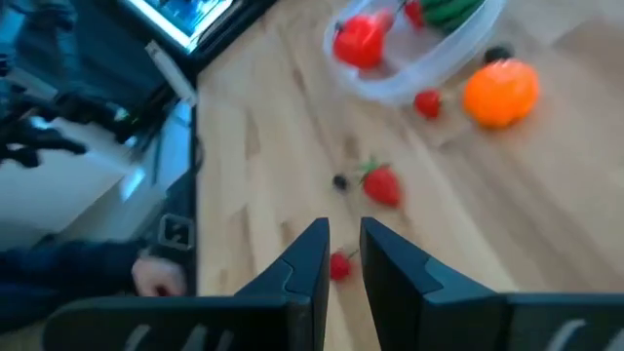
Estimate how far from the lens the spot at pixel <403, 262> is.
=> around 2.8 inches
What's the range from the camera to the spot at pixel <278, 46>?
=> around 21.7 inches
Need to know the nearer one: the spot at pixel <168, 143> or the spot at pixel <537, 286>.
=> the spot at pixel <537, 286>
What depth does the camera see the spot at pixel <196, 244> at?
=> around 17.1 inches
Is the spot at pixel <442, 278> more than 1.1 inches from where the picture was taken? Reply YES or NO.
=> YES
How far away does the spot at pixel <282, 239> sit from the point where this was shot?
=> around 13.9 inches
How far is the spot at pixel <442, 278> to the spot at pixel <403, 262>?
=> around 0.4 inches
